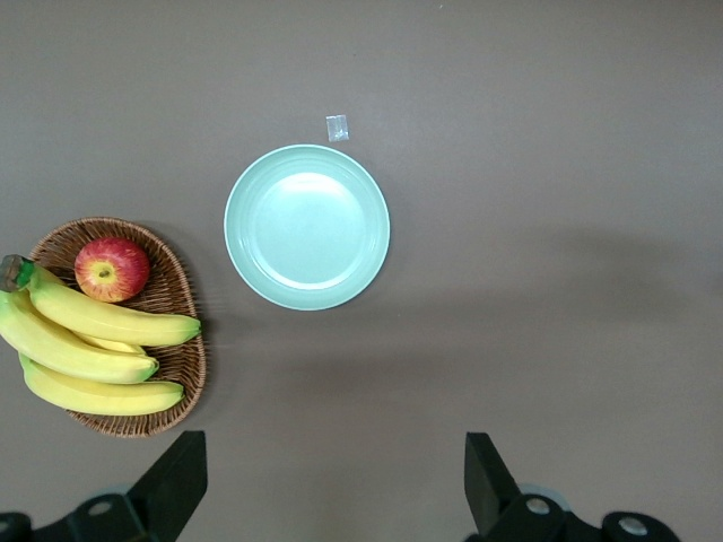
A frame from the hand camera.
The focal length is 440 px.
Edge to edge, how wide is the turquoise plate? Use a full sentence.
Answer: In reality, the turquoise plate is 19.6 cm wide.
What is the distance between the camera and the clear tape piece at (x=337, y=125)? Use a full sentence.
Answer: The range from the camera to the clear tape piece at (x=337, y=125) is 52.7 cm.
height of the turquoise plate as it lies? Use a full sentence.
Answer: The turquoise plate rises 1.9 cm from the table.
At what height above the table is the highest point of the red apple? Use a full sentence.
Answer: Measured up from the table, the highest point of the red apple is at 7.7 cm.
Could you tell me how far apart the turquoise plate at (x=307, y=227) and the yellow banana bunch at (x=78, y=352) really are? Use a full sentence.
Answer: The Euclidean distance from the turquoise plate at (x=307, y=227) to the yellow banana bunch at (x=78, y=352) measures 29.3 cm.
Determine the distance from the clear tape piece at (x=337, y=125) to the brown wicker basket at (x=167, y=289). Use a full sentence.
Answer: The clear tape piece at (x=337, y=125) and the brown wicker basket at (x=167, y=289) sit about 29.1 cm from each other.
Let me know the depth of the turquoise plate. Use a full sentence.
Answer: Seen from the camera, the turquoise plate lies at a depth of 54.0 cm.
